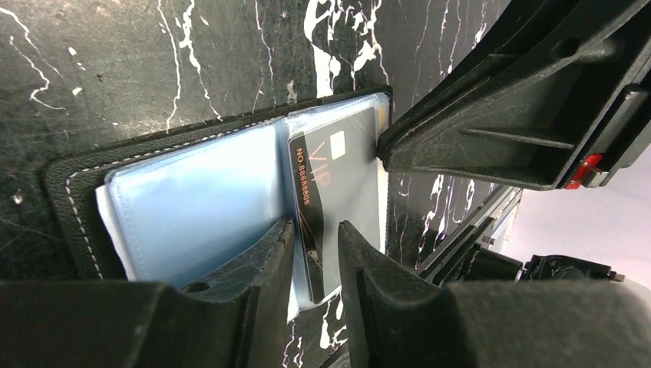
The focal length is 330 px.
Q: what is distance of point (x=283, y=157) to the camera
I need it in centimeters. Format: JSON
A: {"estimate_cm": 13.1}
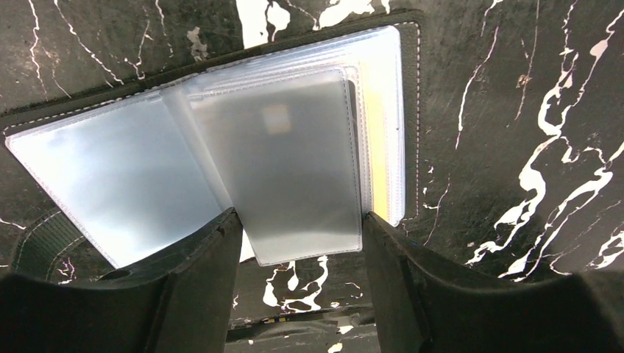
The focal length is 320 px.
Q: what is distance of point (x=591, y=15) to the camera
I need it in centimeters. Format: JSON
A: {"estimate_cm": 12.3}
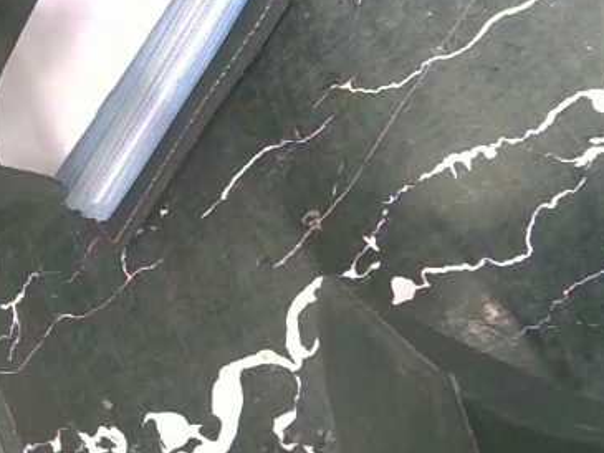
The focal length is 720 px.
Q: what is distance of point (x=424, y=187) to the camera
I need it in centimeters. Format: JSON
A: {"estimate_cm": 19.8}
